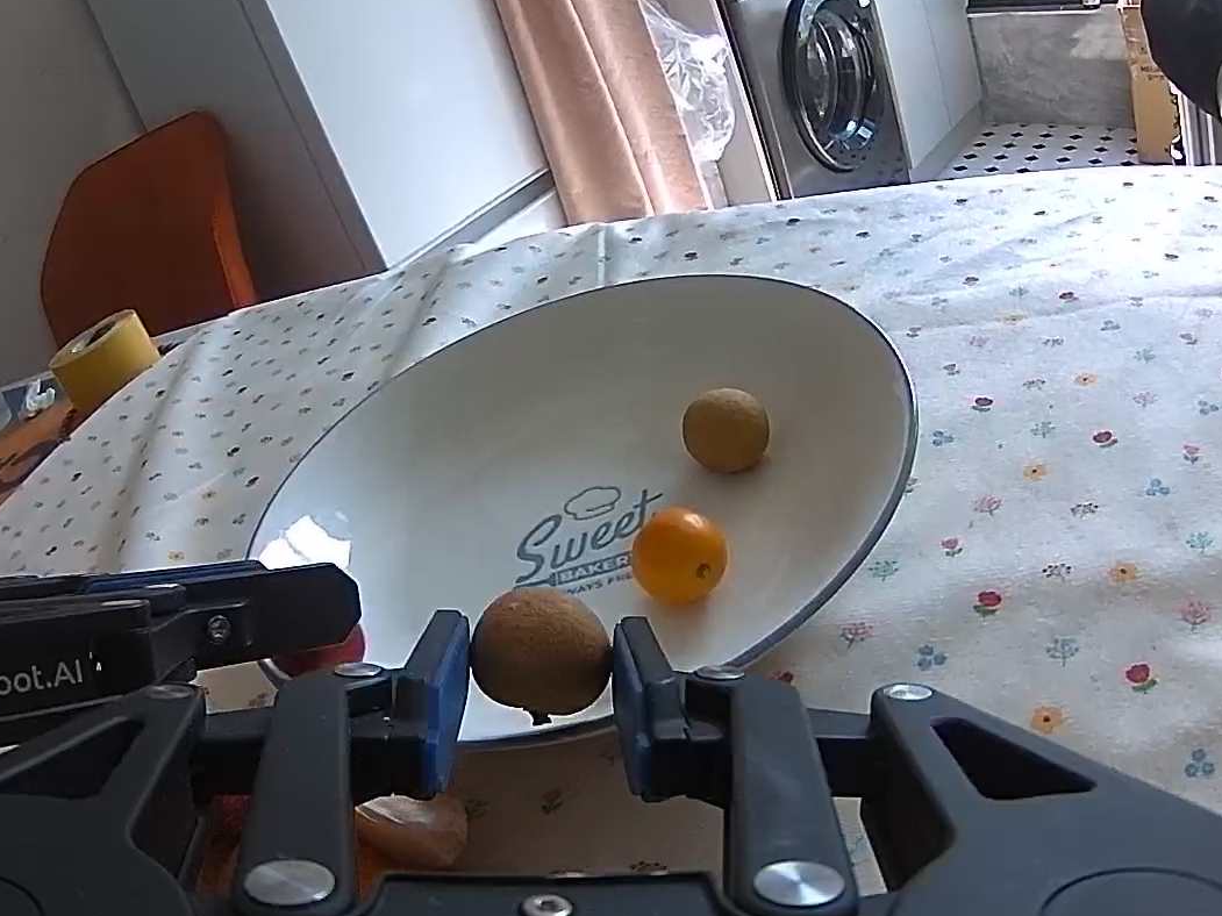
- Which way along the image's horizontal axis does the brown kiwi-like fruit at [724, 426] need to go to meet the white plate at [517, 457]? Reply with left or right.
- Left.
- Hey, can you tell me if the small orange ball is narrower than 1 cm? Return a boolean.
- False
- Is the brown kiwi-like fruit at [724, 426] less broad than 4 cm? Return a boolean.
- True
